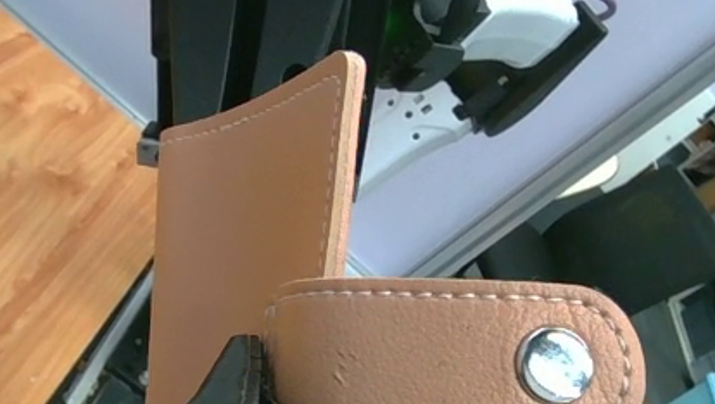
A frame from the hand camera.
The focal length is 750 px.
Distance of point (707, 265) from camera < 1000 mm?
No
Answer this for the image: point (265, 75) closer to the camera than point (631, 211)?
Yes
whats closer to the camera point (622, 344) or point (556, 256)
Point (622, 344)
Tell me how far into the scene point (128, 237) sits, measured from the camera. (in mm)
727 mm
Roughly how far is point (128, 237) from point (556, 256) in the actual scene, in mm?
2236 mm
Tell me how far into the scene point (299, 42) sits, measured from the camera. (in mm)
207 mm
